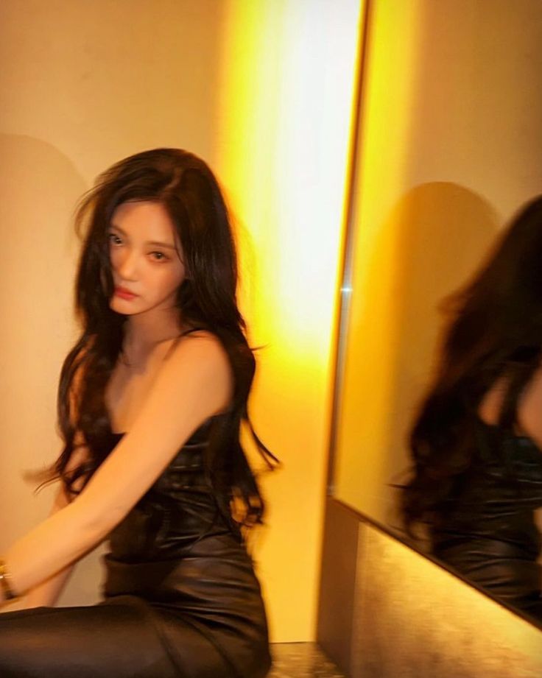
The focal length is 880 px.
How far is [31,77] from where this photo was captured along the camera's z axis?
2092mm

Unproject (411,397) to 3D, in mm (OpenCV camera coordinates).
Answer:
(324, 134, 2025)

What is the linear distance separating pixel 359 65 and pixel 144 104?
0.59 metres

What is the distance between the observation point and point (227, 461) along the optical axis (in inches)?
59.4

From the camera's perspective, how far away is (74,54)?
83.1 inches

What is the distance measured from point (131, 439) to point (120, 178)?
0.49m

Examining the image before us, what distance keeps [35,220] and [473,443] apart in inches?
46.6

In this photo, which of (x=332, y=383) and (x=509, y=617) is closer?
(x=509, y=617)

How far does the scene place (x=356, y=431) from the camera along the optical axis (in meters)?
2.32

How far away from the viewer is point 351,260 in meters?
2.35

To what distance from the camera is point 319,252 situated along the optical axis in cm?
237

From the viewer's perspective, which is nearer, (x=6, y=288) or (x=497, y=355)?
(x=497, y=355)

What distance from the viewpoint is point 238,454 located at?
1521mm

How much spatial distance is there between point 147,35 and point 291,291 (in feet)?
2.43

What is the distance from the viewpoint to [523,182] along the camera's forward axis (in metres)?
1.66

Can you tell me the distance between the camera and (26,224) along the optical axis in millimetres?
2133

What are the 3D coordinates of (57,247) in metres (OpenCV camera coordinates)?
(-0.53, -0.23, 2.16)

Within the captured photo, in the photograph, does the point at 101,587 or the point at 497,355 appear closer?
the point at 497,355

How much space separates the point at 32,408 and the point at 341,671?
40.6 inches

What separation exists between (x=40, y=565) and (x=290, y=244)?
50.2 inches

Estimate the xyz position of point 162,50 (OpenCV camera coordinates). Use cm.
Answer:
(-27, -72, 217)
